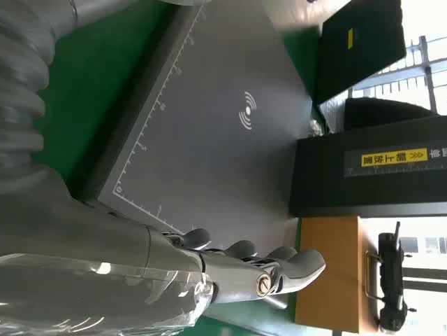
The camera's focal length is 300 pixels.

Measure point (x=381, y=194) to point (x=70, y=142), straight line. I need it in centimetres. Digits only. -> 40.1
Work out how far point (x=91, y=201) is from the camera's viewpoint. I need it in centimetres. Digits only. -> 22.7
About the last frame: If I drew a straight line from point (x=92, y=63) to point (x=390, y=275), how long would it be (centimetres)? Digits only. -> 58.0
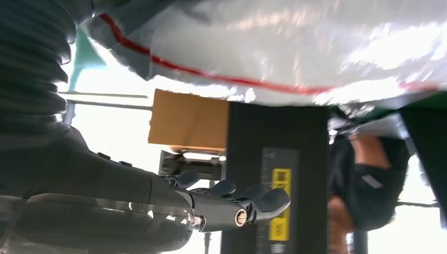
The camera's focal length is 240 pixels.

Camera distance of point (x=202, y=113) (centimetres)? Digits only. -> 46.6
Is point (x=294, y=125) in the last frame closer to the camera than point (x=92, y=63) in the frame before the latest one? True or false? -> False.
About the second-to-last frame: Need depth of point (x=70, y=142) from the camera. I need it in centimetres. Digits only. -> 24.9
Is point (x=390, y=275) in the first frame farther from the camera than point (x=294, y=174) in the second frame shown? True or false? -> True.
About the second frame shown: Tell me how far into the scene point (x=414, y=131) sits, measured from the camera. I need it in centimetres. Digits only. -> 44.2
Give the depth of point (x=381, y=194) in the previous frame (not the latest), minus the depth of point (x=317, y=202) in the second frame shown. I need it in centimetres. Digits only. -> 11.5
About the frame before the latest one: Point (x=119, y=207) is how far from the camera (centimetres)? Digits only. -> 24.2
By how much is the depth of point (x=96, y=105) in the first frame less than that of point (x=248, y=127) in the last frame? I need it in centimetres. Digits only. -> 6.0
